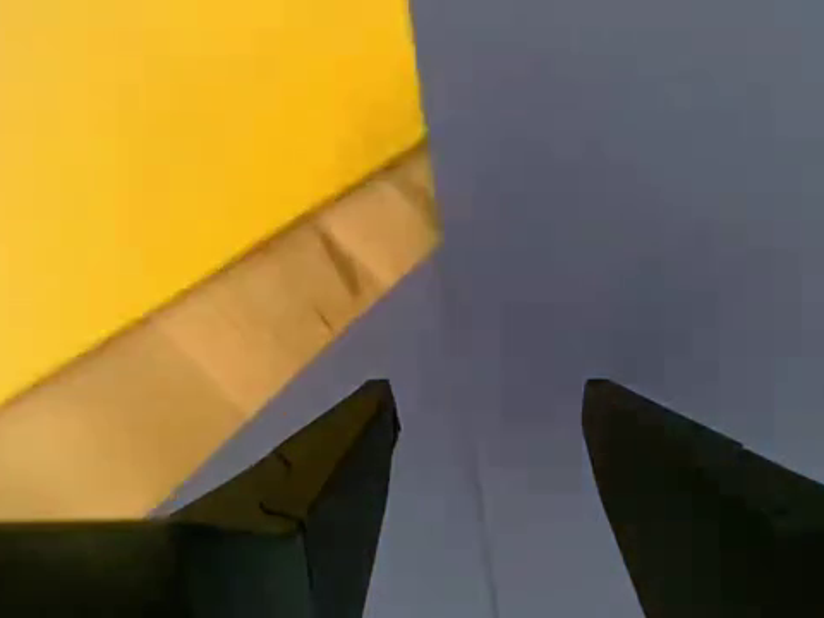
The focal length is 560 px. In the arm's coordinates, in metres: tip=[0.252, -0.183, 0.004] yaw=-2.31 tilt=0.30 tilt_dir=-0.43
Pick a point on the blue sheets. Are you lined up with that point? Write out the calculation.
Blue sheets: at (702, 205)
Where the gripper would land: (495, 392)
Offset right in the picture ≈ 0.041 m
Offset up in the picture ≈ 0.039 m
Picture right, in the arm's axes = (cos(yaw), sin(yaw)) = (cos(-2.31), sin(-2.31)) = (-0.674, -0.739)
Picture up, in the arm's axes = (-sin(yaw), cos(yaw)) = (0.739, -0.674)
Move = offset right × picture right + offset up × picture up = 0.041 × (-0.674, -0.739) + 0.039 × (0.739, -0.674) = (0.001, -0.057) m
Goal = tip + move = (0.252, -0.183) + (0.001, -0.057) = (0.253, -0.240) m
Length of the move = √(0.001² + (-0.057)²) = 0.057 m
Lined up (within 0.02 m)? 0.057 ≥ 0.02, so no
